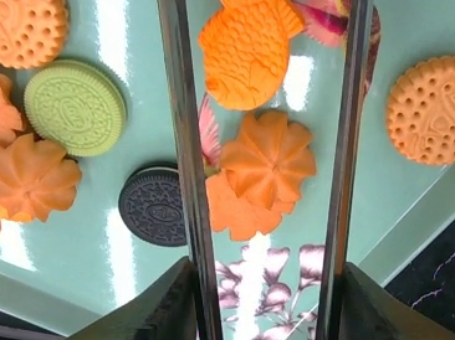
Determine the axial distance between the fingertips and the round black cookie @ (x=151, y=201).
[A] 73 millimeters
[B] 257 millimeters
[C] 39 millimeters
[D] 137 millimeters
A
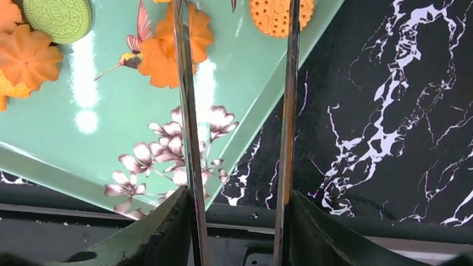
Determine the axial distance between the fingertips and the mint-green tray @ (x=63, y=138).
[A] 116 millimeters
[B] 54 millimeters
A
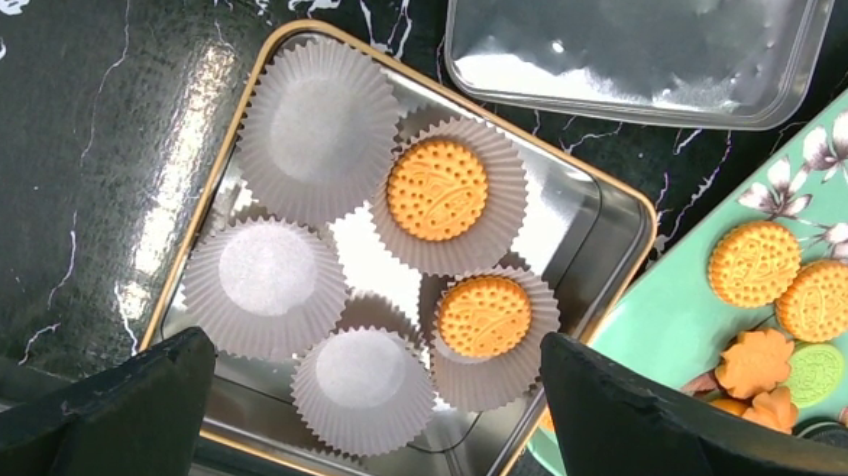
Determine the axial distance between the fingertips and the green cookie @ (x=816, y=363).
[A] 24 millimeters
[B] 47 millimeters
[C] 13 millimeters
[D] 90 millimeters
D
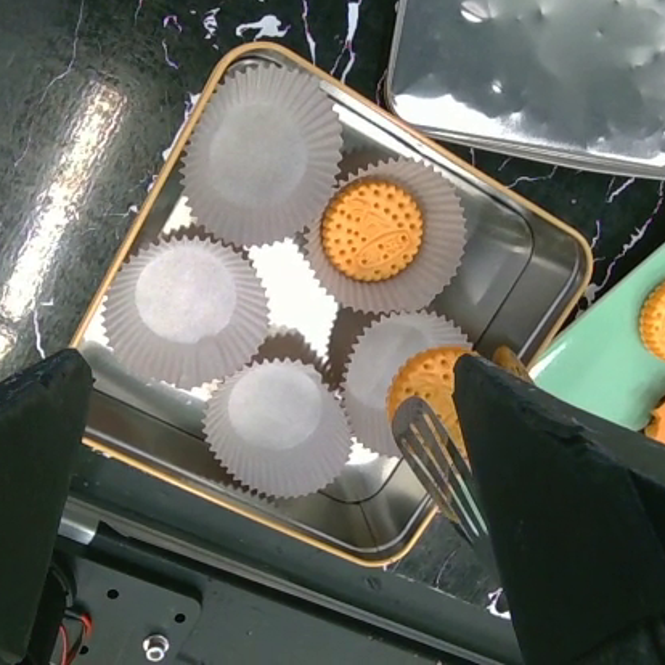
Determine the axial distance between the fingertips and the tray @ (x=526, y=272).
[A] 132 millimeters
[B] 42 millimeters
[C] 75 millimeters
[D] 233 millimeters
A
